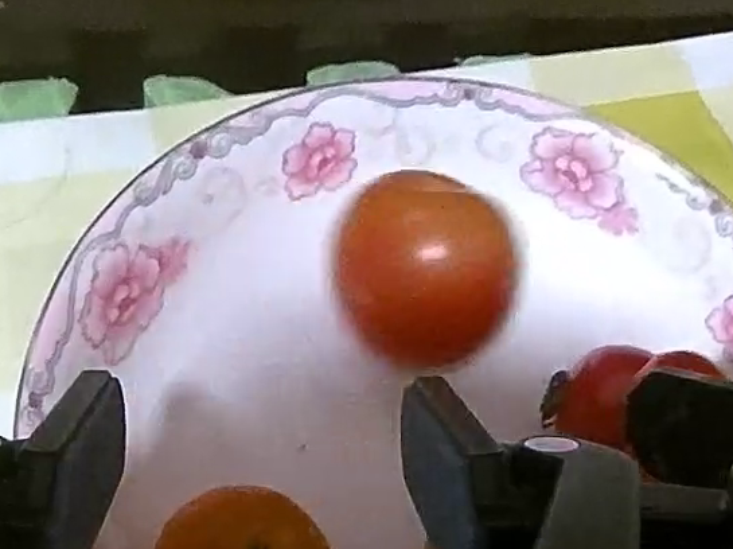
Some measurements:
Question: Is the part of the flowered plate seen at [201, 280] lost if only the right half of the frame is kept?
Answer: yes

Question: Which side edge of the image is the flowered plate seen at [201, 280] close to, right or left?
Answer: left

